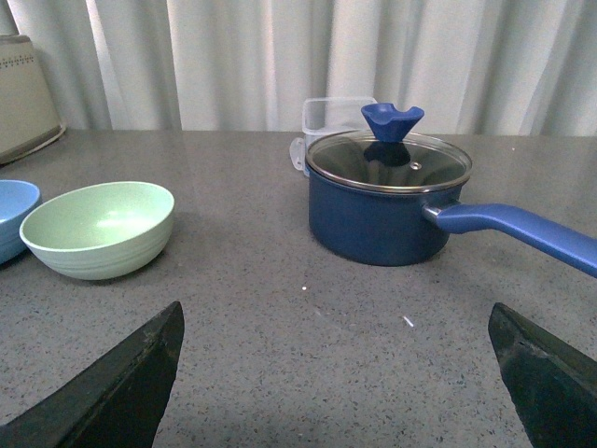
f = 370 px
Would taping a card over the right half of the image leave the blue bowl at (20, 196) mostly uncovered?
Yes.
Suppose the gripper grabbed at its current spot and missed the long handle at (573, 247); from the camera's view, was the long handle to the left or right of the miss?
Right.
